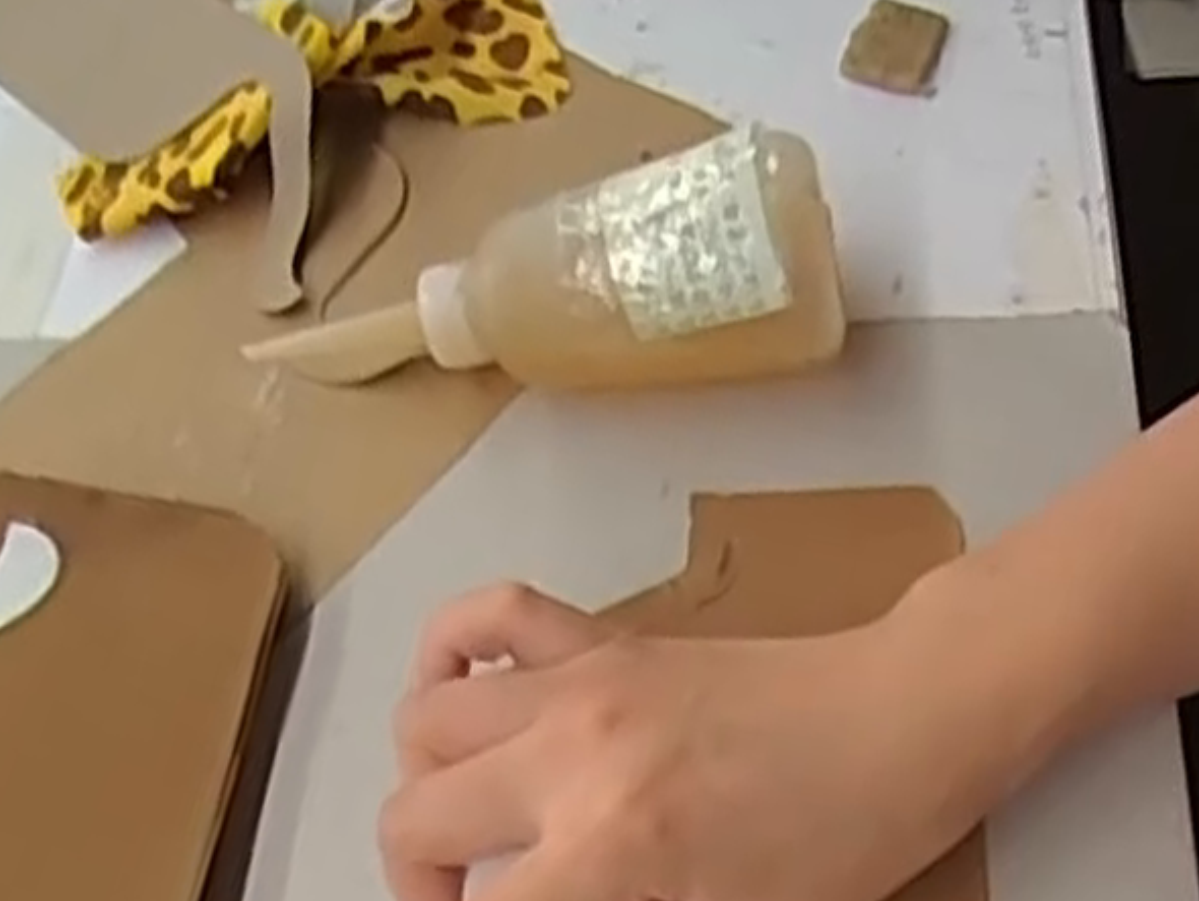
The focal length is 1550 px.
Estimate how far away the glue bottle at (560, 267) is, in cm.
44.6
